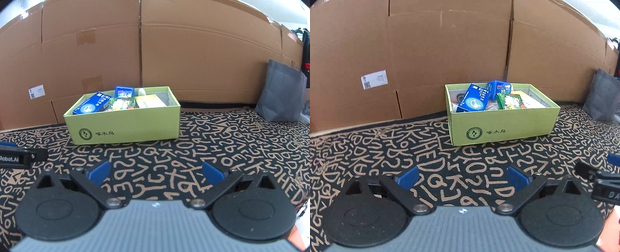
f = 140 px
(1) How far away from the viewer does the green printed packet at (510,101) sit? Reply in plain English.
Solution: Maybe 12.4 inches.
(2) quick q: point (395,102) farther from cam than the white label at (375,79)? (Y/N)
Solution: Y
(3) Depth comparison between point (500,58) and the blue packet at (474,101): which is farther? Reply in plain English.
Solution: The more distant is point (500,58).
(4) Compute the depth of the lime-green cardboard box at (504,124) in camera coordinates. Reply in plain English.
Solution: Roughly 11.9 inches.
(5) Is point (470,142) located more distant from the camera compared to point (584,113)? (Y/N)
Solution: N
